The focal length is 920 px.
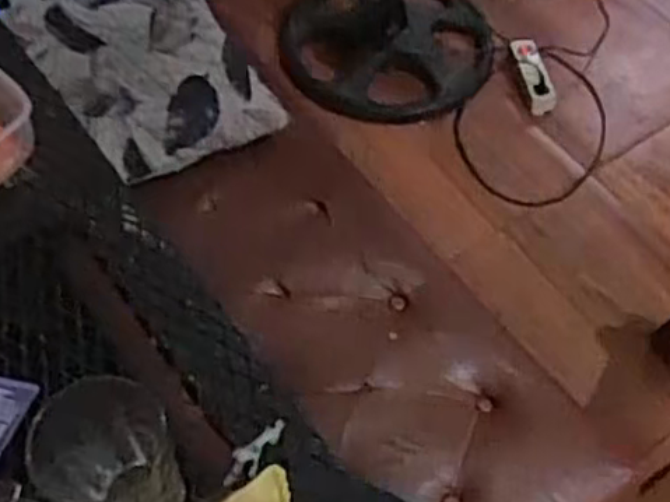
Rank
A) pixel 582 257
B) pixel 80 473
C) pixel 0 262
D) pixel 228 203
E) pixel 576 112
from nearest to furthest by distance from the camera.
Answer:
pixel 80 473 < pixel 0 262 < pixel 228 203 < pixel 582 257 < pixel 576 112

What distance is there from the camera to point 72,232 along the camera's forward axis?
2.732ft

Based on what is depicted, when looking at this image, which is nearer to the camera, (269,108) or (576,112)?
(269,108)

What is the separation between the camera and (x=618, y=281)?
1.657 m

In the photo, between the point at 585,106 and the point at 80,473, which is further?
the point at 585,106

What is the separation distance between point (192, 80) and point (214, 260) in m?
0.265

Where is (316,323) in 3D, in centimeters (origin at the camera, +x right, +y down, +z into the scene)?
(-2.2, 9.0, 113.9)

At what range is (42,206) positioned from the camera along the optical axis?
84.1 centimetres

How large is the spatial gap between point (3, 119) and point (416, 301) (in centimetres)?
53.9

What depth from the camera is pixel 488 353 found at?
3.735ft

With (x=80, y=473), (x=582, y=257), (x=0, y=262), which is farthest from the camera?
(x=582, y=257)

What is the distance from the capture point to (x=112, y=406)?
0.693 meters

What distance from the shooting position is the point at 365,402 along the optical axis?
3.552 ft

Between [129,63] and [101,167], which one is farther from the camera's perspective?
[129,63]

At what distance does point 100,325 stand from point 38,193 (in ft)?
0.478

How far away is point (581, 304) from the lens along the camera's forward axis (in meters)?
1.635

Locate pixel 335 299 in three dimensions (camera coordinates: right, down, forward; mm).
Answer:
(1, 62, 1162)

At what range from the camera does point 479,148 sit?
179.7cm

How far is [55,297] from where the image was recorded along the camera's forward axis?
79.9 cm

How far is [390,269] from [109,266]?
471 mm

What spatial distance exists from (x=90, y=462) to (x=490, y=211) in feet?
3.930

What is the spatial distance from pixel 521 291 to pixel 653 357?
0.257m

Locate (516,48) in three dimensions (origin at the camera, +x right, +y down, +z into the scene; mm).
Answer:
(375, -418, 1876)
